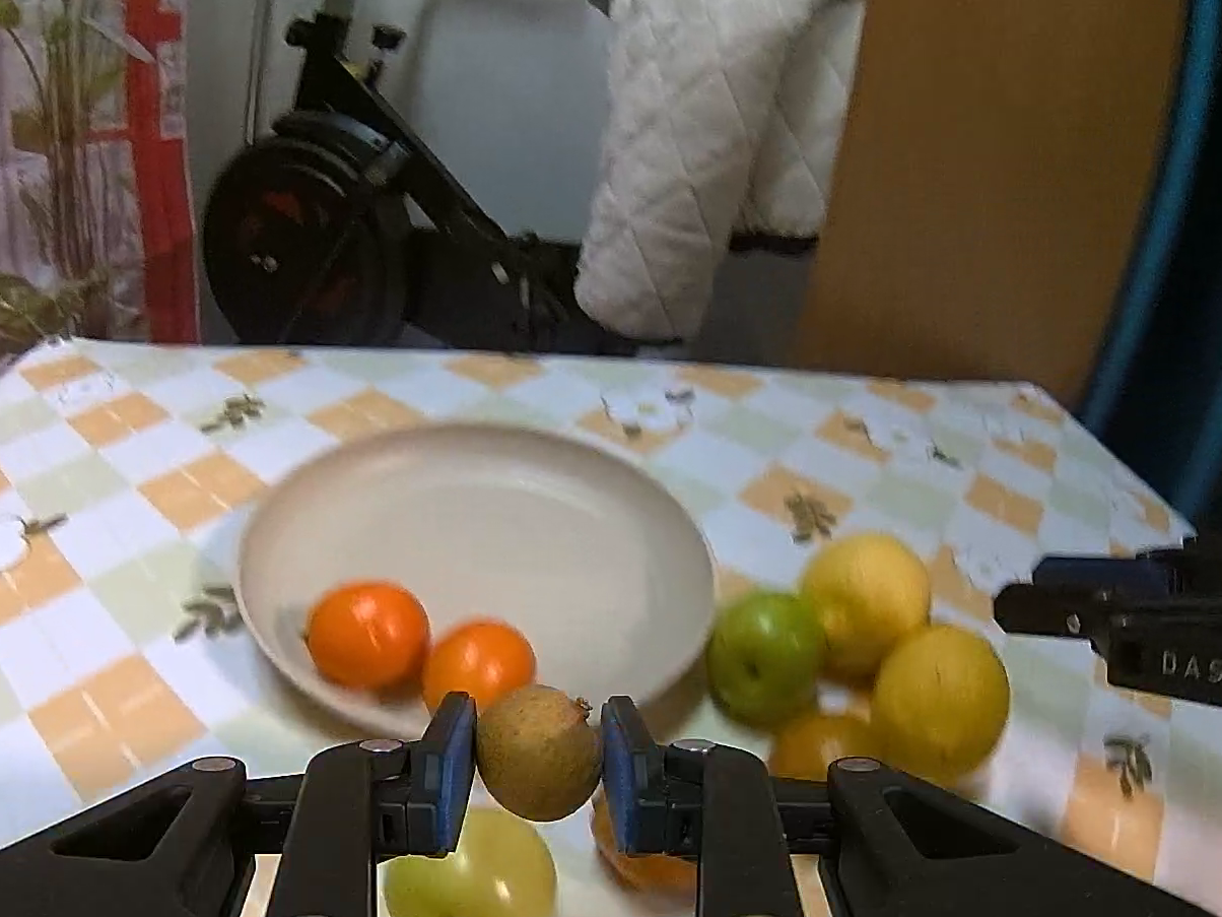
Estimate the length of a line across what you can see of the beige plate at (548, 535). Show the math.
Actual size ≈ 19.4 cm
Edge pixels: (241, 610), (702, 537)
Size in the image = √((702 - 241)² + (610 - 537)²) = 467 px
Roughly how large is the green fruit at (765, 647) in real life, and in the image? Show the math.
Actual size ≈ 5.0 cm
Edge pixels: (765, 591), (765, 724)
Size in the image = 724 - 591 = 133 px
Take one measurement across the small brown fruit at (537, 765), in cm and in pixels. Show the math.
Actual size ≈ 2.7 cm
Edge pixels: (537, 685), (537, 821)
Size in the image = 821 - 685 = 136 px
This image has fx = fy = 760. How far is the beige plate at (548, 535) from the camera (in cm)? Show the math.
Depth = focal length · actual size / size in the image = 760 · 19.4 / 467 = 31.6 cm
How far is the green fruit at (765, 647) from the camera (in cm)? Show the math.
Depth = focal length · actual size / size in the image = 760 · 5.0 / 133 = 28.6 cm
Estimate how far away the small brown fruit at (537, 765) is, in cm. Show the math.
Depth = focal length · actual size / size in the image = 760 · 2.7 / 136 = 15.1 cm
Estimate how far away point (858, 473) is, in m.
0.438
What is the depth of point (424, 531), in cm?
34.4
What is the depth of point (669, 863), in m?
0.197
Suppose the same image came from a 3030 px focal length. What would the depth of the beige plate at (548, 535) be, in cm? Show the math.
Depth = focal length · actual size / size in the image = 3030 · 19.4 / 467 = 125.9 cm
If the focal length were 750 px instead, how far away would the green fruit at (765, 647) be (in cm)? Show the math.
Depth = focal length · actual size / size in the image = 750 · 5.0 / 133 = 28.2 cm
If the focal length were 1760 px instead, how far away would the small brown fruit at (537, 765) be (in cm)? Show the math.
Depth = focal length · actual size / size in the image = 1760 · 2.7 / 136 = 34.9 cm
